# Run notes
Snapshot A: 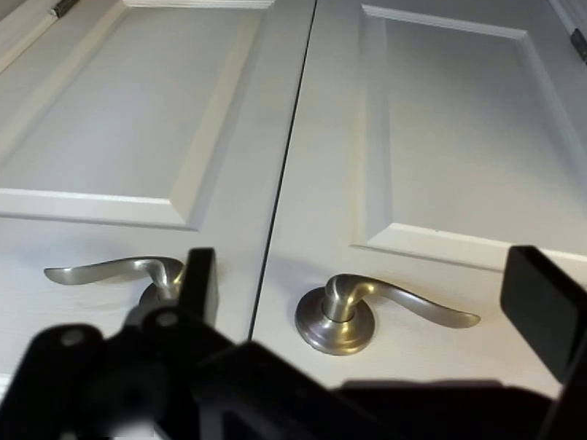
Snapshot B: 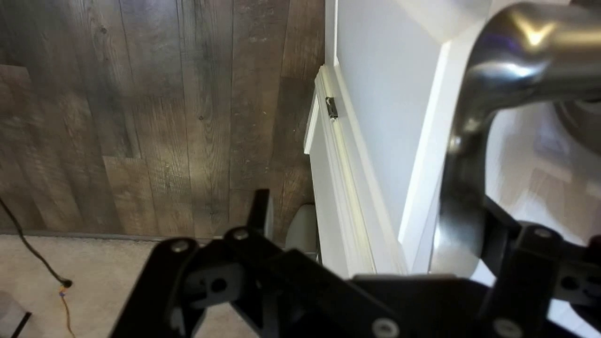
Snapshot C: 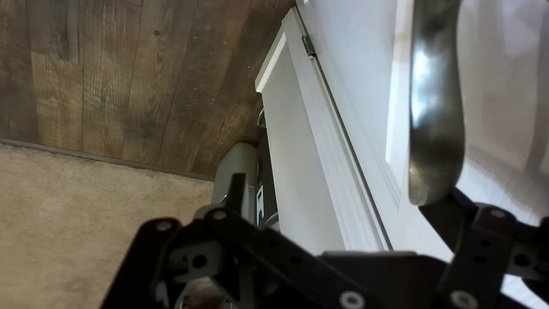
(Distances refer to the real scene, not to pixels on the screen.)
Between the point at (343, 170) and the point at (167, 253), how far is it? 18.6 inches.
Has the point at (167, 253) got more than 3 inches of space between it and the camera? Yes.
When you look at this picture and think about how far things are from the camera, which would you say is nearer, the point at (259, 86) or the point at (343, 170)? The point at (343, 170).
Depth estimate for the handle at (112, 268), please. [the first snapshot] 17.3 inches.
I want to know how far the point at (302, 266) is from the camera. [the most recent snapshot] 3.3 inches.
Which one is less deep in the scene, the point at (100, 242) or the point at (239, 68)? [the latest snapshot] The point at (239, 68).
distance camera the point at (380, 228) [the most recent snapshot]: 17.3 inches.
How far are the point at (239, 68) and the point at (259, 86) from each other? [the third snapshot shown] 3.7 inches.
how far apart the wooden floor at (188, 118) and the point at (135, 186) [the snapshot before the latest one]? 15.9 inches.
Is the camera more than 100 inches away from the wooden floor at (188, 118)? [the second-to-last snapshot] No.
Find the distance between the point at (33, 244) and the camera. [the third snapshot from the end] 20.6 inches.
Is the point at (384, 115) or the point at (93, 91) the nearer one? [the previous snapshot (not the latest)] The point at (384, 115).
